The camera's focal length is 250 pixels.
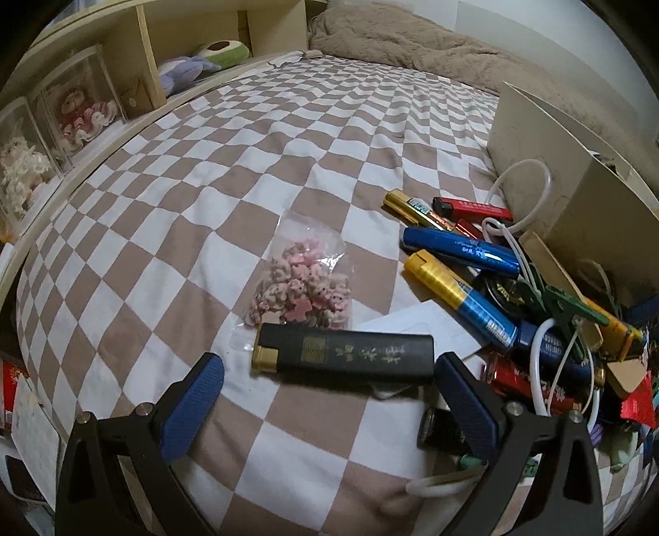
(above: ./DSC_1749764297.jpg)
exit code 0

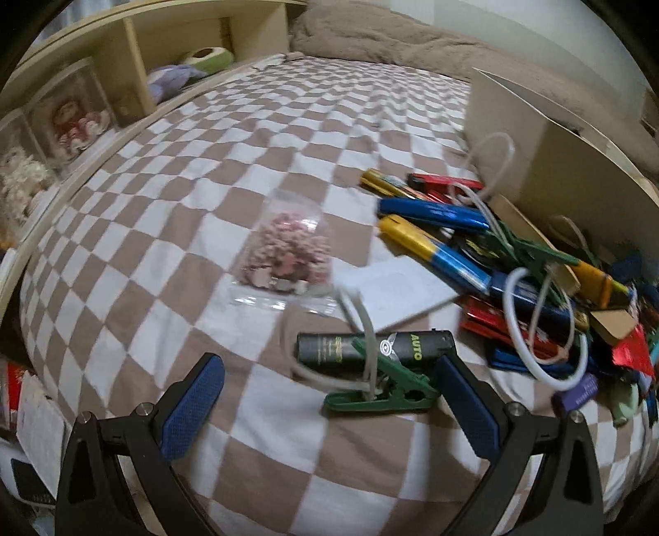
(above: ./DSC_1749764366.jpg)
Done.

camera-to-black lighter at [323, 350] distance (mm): 107
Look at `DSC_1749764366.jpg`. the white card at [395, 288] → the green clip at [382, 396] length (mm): 60
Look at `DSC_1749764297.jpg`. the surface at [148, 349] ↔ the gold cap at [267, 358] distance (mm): 69
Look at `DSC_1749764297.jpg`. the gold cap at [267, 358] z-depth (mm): 104
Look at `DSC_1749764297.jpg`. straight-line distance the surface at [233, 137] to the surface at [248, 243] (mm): 180
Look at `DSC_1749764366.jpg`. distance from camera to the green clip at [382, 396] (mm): 100
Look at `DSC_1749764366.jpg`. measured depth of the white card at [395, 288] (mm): 137
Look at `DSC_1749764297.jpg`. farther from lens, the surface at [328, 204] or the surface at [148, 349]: surface at [328, 204]
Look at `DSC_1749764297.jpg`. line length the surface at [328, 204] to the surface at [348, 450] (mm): 155
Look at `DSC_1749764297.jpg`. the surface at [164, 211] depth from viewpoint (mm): 169
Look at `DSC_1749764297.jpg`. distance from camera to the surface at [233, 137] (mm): 244
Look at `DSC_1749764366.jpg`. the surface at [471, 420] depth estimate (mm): 70
